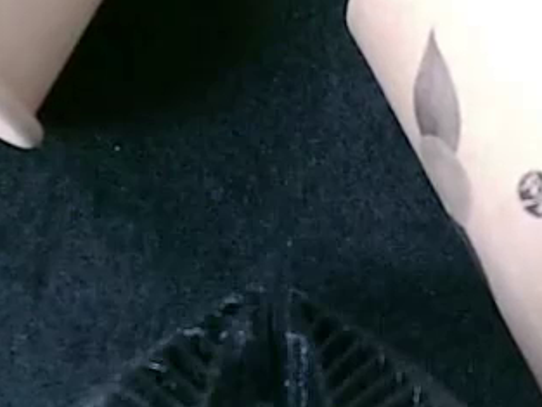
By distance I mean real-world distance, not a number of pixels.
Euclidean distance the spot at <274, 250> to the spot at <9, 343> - 5.4cm
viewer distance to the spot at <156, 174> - 15.7cm
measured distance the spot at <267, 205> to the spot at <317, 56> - 3.2cm
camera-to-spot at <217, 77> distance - 15.9cm
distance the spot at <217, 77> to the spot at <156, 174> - 2.3cm
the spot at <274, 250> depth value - 15.5cm
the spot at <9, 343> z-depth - 15.6cm
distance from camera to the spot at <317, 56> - 15.8cm
